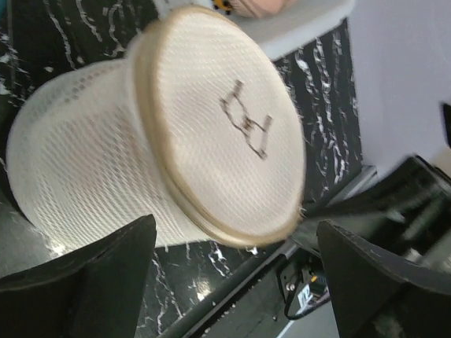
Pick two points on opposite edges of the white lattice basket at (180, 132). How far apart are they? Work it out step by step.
Real size ~ 22.2 cm
Edges: (11, 128), (300, 125)
Size in the image = sqrt((300 - 11)**2 + (128 - 125)**2) = 289 px
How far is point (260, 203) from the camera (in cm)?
20.1
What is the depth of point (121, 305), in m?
0.104
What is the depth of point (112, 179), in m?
0.171
